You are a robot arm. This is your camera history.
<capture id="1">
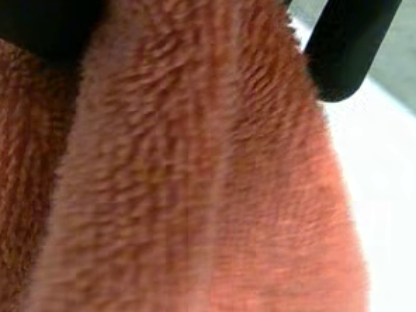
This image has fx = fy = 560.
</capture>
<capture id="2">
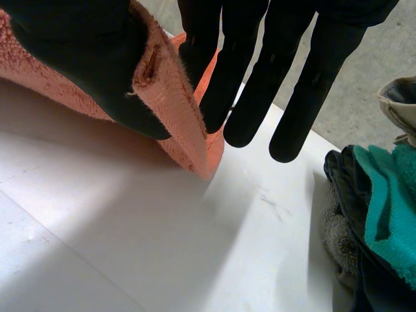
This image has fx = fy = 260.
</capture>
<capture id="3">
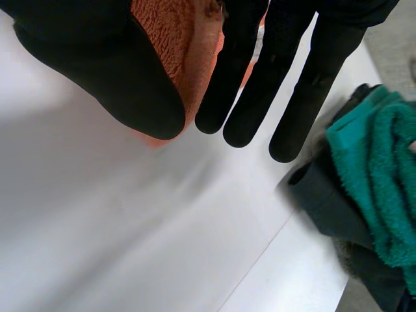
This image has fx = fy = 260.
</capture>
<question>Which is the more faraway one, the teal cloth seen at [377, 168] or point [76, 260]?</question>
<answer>the teal cloth seen at [377, 168]</answer>
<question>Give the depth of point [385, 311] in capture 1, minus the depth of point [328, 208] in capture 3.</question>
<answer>5.8 centimetres</answer>
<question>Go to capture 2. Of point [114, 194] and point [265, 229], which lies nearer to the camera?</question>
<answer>point [114, 194]</answer>
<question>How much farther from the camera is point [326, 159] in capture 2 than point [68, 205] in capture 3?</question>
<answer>17.9 centimetres</answer>
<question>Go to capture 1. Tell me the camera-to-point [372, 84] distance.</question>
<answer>69.8 centimetres</answer>
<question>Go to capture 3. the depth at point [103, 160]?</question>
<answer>18.1 centimetres</answer>
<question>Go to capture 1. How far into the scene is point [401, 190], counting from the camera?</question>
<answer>46.3 centimetres</answer>
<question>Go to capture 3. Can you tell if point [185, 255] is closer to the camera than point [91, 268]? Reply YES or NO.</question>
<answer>NO</answer>
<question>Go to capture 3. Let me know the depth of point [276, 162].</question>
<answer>29.1 centimetres</answer>
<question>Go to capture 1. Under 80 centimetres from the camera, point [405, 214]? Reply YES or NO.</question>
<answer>YES</answer>
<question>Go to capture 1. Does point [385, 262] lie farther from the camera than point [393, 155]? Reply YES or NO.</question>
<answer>NO</answer>
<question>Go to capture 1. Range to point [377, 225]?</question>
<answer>38.4 centimetres</answer>
